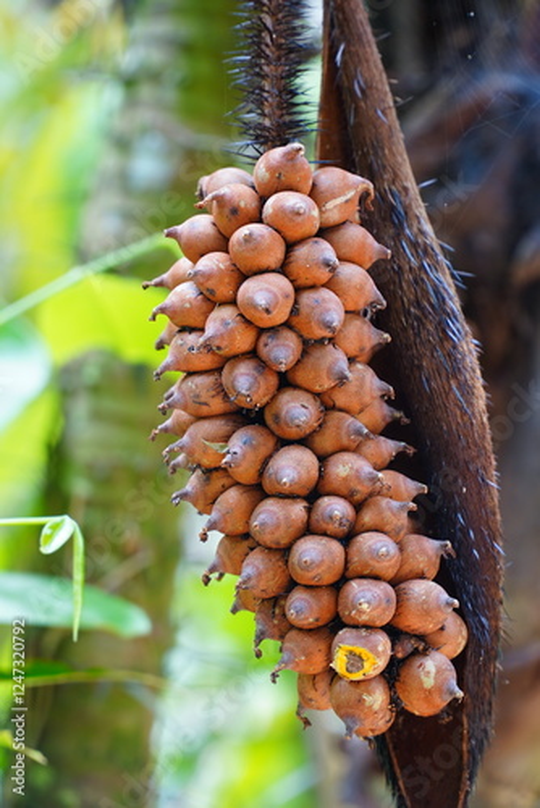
viewer distance to the palm fruit bunch at (301, 440) (centimeters): 84.2
the brown palm fruit at (207, 440) range from camera (centimeters): 83.9
measured depth of pixel (361, 131) (centimeters): 90.3
pixel (270, 16) z-depth (centimeters): 89.1
est. distance pixel (322, 663) to the palm fruit bunch at (301, 440) (centimeters): 13.1
distance between pixel (270, 16) and the brown palm fruit at (207, 440) (centimeters): 27.2
range to pixel (322, 663) (centimeters): 81.8
distance from camera to pixel (288, 23) (centimeters): 89.1
